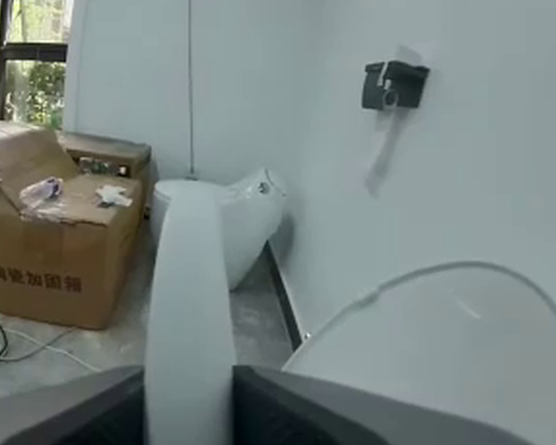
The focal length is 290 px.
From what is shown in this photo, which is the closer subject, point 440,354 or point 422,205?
point 440,354

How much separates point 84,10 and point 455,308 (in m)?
2.209

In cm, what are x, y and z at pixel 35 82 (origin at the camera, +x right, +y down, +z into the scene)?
(-186.6, -116.9, 168.1)

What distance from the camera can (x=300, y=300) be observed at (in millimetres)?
1320

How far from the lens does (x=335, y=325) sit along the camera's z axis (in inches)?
15.40

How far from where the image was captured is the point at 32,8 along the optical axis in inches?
53.99

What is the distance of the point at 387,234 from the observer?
0.840 meters

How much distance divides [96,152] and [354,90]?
1.212 metres

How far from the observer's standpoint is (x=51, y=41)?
151.4 cm

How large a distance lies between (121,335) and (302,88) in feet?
5.527

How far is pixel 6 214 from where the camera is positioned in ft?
2.209

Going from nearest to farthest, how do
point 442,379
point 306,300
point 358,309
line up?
1. point 442,379
2. point 358,309
3. point 306,300

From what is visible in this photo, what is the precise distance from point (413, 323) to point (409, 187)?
568mm

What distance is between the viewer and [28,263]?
2.457 ft

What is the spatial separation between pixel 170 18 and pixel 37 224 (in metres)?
1.484

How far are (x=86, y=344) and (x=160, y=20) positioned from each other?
1.817 m

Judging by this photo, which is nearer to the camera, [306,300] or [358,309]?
[358,309]

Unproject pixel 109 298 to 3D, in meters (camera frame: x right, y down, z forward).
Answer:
(-0.606, 0.290, 0.941)

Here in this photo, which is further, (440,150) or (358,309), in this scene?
(440,150)

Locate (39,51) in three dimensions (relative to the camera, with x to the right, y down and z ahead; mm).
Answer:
(-1689, -1328, 1517)

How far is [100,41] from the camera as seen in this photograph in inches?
56.12

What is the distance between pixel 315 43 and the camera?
1672 millimetres

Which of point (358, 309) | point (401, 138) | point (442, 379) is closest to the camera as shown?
point (442, 379)
